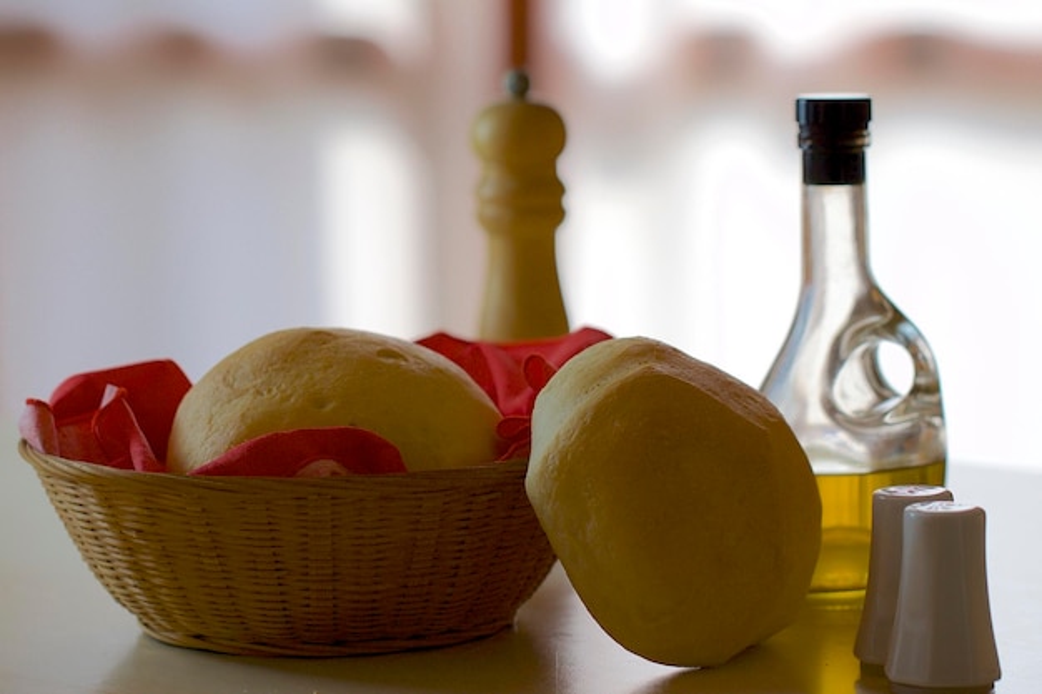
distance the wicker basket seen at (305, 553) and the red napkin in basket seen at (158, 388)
~6.6 inches
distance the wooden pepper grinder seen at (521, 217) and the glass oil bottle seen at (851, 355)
~14.2 inches
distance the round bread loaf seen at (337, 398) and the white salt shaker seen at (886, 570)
~10.3 inches
